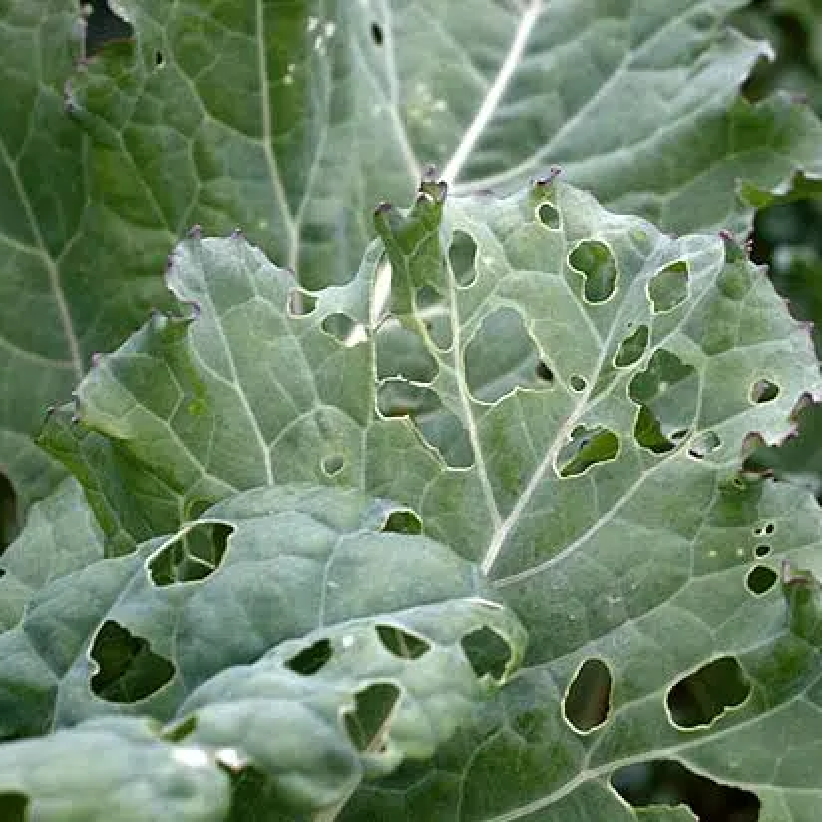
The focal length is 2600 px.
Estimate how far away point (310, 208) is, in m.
0.740
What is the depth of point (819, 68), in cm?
114.9
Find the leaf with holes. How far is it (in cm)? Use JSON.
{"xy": [545, 489], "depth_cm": 65.5}
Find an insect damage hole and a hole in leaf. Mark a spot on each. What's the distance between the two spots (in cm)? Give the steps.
Insect damage hole: pixel (709, 693), depth ≈ 75.7 cm
Hole in leaf: pixel (427, 419), depth ≈ 69.5 cm
Difference across the image ≈ 11.2 cm
Depth difference = 75.7 − 69.5 = 6.2 cm
Total distance = √(difference across the image² + depth difference²) = √(11.2² + 6.2²) = 12.8 cm
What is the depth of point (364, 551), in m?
0.605
